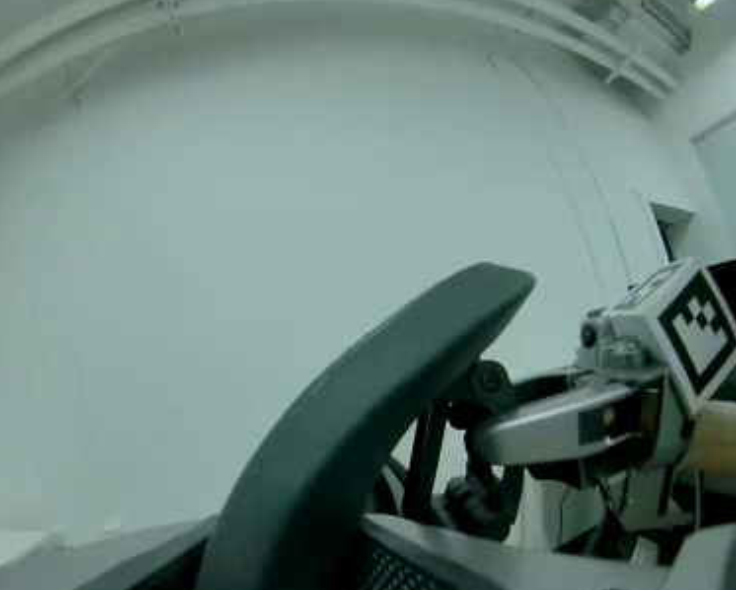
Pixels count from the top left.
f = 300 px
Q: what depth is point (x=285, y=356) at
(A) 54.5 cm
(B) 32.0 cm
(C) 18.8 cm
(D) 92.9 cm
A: (D) 92.9 cm
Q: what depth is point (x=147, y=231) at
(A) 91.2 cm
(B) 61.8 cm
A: (A) 91.2 cm
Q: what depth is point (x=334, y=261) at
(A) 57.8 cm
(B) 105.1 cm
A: (B) 105.1 cm
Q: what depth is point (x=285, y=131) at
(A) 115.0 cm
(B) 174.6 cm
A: (A) 115.0 cm
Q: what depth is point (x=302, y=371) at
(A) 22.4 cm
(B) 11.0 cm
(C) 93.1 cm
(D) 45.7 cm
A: (C) 93.1 cm
